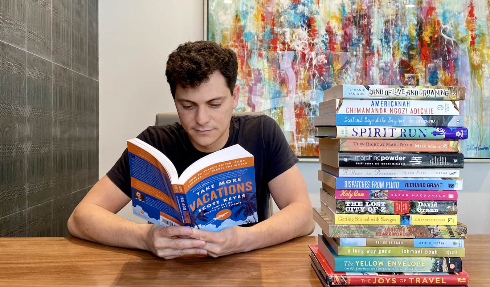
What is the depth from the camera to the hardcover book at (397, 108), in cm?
69.3
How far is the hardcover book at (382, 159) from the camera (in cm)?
69.2
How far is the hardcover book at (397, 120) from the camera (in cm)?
69.3
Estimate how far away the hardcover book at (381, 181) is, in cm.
69.5
